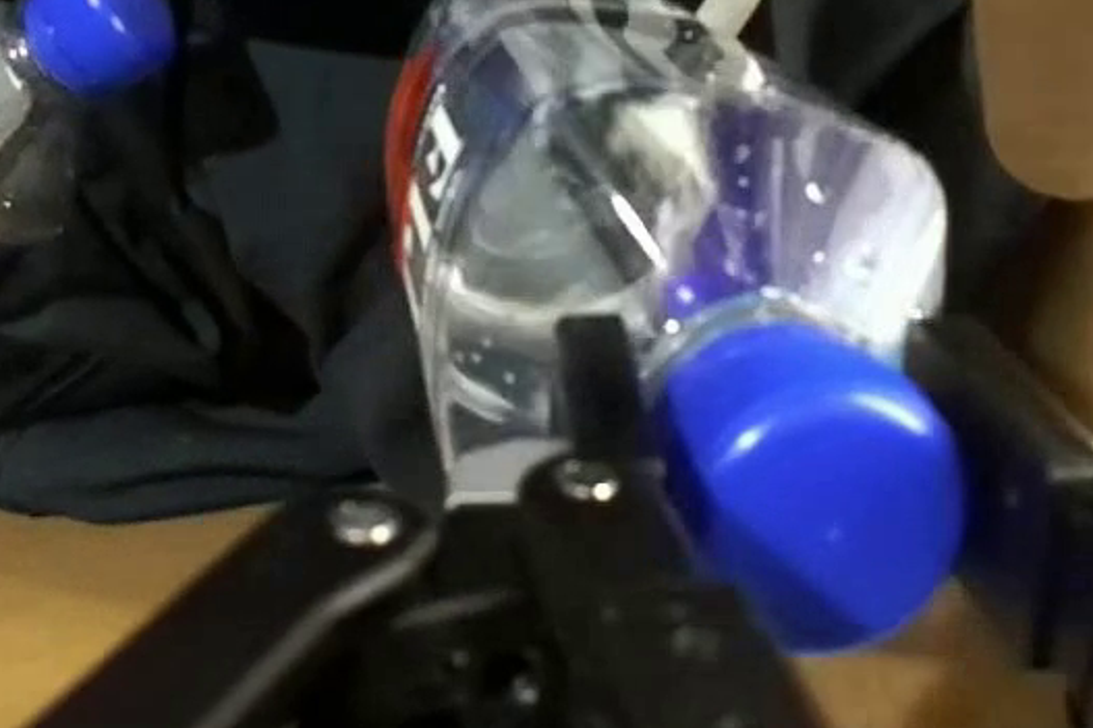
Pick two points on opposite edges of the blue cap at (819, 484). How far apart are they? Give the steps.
True span ≈ 3.3 cm
Opposite edges: (691, 352), (928, 596)
Span in the image = √((928 - 691)² + (596 - 352)²) = 340 px
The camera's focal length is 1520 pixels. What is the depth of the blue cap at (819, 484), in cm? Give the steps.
Depth = focal length · true span / span in the image = 1520 · 3.3 / 340 = 14.8 cm
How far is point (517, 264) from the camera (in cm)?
19.1
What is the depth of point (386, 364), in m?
0.380
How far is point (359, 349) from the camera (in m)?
0.387
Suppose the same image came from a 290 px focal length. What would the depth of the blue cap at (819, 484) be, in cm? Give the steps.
Depth = focal length · true span / span in the image = 290 · 3.3 / 340 = 2.8 cm
